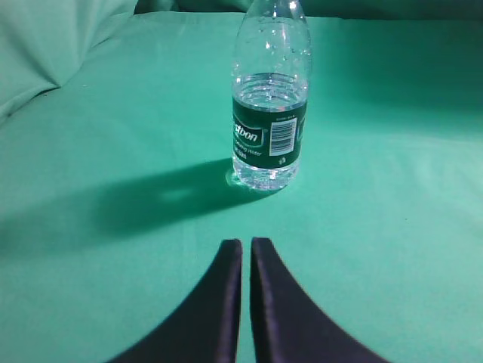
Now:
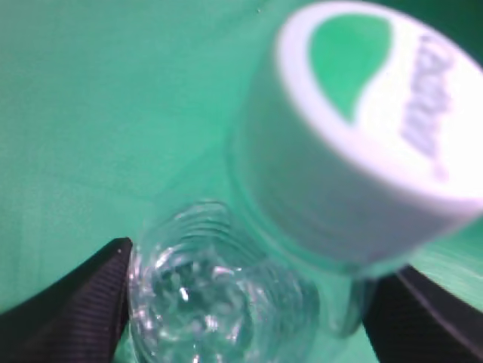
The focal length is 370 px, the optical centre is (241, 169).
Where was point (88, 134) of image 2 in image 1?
[197, 110]
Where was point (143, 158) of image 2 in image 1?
[228, 115]
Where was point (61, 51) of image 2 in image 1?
[174, 81]
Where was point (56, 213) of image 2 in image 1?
[189, 139]
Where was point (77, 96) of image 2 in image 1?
[187, 96]
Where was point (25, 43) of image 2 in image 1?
[155, 80]
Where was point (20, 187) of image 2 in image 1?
[169, 132]
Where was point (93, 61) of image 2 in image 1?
[192, 82]
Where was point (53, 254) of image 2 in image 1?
[191, 152]
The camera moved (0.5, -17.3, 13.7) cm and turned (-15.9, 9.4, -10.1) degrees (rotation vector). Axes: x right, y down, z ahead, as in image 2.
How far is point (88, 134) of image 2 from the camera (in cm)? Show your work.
Match in image 1: (197, 110)
Lens distortion: small
Corrected for the turn = (197, 110) rotated by (15.9, -9.4, 10.1) degrees = (149, -21)
Disparity in y = -21 − 134 = -155 px
Pixels from centre = -21 − 169 = -190 px
Depth = (focal length × move down − pixels from centre × move ahead) ÷ disparity = (370 × (-17.3) − (-190) × 13.7) ÷ (-155) = (-6401 − (-2603)) ÷ (-155) = -3798 ÷ (-155) = 24.5 cm
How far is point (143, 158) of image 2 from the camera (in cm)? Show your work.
Match in image 1: (228, 115)
Lens distortion: small
Corrected for the turn = (228, 115) rotated by (15.9, -9.4, 10.1) degrees = (183, -6)
Disparity in y = -6 − 158 = -164 px
Pixels from centre = -6 − 169 = -175 px
Depth = (focal length × move down − pixels from centre × move ahead) ÷ disparity = (370 × (-17.3) − (-175) × 13.7) ÷ (-164) = (-6401 − (-2397.5)) ÷ (-164) = -4003.5 ÷ (-164) = 24.4 cm
